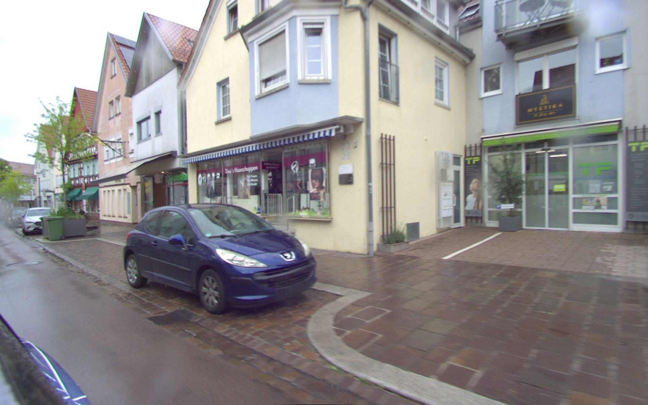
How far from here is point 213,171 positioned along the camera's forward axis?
1307cm

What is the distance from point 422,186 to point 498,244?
2.62 m

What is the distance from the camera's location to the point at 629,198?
9338mm

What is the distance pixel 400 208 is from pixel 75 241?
1430 cm

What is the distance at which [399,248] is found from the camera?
8.37 m

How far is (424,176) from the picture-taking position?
10.3 metres

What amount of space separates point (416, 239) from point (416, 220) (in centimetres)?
55

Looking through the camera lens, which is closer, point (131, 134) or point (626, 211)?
point (626, 211)

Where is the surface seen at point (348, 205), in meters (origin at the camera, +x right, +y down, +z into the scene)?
(0.75, 0.09, 8.50)

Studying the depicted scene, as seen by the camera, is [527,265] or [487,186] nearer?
[527,265]

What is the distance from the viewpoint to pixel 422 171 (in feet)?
33.4

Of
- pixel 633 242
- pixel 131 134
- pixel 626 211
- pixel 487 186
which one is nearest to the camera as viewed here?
pixel 633 242

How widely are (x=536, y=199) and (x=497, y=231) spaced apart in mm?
1750

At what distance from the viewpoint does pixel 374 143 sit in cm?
845

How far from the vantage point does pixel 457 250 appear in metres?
8.18

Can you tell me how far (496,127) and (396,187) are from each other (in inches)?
214

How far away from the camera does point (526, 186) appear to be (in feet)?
36.0

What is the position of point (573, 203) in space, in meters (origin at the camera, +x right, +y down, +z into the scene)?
(7.84, 0.05, 10.36)

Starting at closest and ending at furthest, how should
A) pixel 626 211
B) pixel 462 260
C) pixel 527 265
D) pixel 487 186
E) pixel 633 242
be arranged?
pixel 527 265
pixel 462 260
pixel 633 242
pixel 626 211
pixel 487 186

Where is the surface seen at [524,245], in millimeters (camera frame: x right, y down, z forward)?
(5134, 1059, 8393)

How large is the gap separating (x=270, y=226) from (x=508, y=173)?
8596mm

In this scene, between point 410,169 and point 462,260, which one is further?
point 410,169

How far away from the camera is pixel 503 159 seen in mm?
11013
